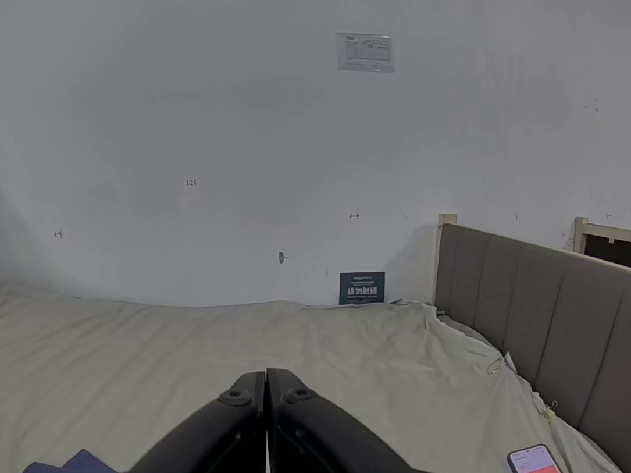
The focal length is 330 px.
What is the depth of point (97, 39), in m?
1.159
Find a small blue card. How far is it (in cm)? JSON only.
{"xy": [359, 286], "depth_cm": 122.9}
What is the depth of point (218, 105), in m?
1.177
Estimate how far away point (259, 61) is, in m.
1.150
